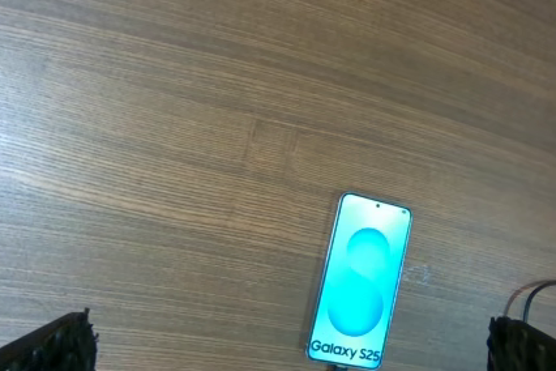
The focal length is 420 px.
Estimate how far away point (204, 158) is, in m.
0.350
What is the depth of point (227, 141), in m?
0.355
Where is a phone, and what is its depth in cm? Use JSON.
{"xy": [372, 222], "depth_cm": 37.6}
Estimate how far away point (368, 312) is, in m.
0.370
